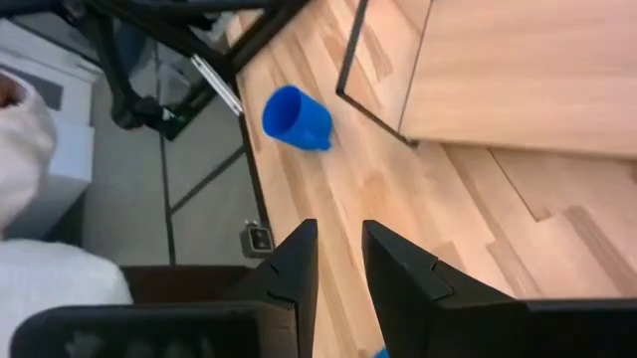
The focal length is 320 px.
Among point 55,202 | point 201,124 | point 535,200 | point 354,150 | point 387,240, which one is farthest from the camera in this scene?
point 55,202

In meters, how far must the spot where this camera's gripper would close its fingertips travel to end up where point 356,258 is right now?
0.36

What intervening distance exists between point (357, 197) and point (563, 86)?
0.900ft

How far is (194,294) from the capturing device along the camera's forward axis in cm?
92.0

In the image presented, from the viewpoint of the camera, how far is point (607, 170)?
0.31 meters

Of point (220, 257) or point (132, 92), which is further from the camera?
point (220, 257)

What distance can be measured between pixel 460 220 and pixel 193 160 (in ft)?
7.70

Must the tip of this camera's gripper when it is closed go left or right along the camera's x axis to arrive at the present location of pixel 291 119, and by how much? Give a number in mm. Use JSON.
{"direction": "left", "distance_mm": 55}

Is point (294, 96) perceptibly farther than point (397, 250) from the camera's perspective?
Yes

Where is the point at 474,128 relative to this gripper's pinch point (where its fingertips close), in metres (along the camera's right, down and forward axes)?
(0.165, -0.073, 0.252)

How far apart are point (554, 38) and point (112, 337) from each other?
0.43 meters

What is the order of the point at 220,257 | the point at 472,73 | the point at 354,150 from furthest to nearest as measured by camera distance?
the point at 220,257
the point at 354,150
the point at 472,73

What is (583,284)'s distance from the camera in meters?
0.30

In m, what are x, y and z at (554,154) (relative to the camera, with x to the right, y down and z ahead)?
(0.254, -0.024, 0.343)

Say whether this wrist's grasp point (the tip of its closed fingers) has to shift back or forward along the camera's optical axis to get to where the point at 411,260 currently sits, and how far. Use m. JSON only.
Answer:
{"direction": "back", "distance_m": 0.032}

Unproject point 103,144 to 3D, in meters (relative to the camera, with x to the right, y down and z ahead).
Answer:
(-2.439, -0.373, 3.652)

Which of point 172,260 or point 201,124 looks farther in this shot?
point 201,124

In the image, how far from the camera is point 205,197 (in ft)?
7.31

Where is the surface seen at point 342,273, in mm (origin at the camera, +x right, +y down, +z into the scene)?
(36, 139, 467)

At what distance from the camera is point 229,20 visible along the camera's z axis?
83.9cm

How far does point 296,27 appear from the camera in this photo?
66.9 centimetres

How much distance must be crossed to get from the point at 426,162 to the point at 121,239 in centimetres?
308.0

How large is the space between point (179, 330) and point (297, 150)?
0.55 m

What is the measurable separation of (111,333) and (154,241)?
2770mm

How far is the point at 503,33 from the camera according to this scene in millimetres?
363

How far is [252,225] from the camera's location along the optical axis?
556 millimetres

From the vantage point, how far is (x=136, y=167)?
2.98m
